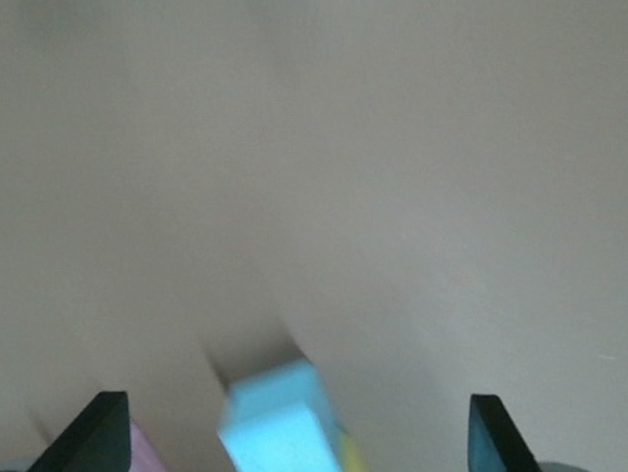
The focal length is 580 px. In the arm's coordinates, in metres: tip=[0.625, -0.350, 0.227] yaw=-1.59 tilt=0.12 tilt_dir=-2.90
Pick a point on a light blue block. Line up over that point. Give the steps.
Light blue block: at (279, 432)
Spot straight below the gripper: (309, 233)
Gap right in the picture ≈ -0.022 m
Gap up in the picture ≈ -0.109 m
Picture right, in the arm's axes = (cos(yaw), sin(yaw)) = (cos(-1.59), sin(-1.59)) = (-0.019, -1.000)
Picture up, in the arm's axes = (-sin(yaw), cos(yaw)) = (1.000, -0.019)
Move = gap right * picture right + gap up * picture up = -0.022 * (-0.019, -1.000) + (-0.109) * (1.000, -0.019) = (-0.109, 0.024) m
Target = tip + move = (0.625, -0.350) + (-0.109, 0.024) = (0.516, -0.326) m
Distance to move = sqrt((-0.109)^2 + 0.024^2) = 0.112 m
Lined up to begin with (within 0.02 m)? 0.112 >= 0.02, so no
